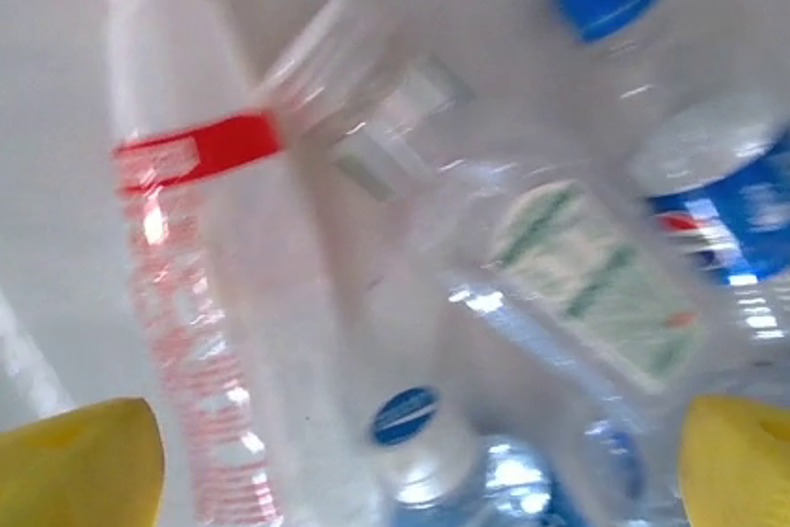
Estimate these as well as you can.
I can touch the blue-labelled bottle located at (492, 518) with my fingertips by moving 2 centimeters to the right, 12 centimeters down and 8 centimeters forward.
